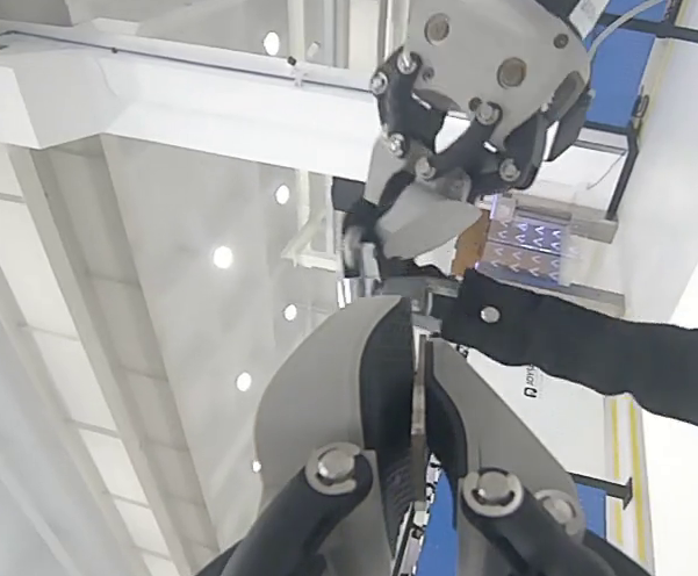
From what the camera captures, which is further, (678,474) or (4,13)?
(4,13)

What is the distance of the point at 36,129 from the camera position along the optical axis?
493.1cm

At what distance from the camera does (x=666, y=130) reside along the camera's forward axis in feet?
11.71

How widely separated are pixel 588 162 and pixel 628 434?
2.29 meters

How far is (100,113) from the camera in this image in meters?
5.32

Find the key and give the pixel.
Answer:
(422, 414)

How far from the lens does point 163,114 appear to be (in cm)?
529.0

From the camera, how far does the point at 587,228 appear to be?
4.39 meters

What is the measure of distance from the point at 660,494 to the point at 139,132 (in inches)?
223.64

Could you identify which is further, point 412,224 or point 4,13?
point 4,13

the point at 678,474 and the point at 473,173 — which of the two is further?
the point at 678,474

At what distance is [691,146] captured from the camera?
9.731 feet

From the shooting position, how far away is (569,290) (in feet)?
12.22

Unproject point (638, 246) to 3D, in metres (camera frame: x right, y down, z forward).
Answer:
(1.982, -0.295, 3.639)

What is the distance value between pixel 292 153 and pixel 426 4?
495.5 centimetres

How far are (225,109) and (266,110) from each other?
0.39 metres

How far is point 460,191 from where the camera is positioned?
0.24 meters

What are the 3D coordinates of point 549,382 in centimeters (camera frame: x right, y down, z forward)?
(123.1, 57.7, 326.6)
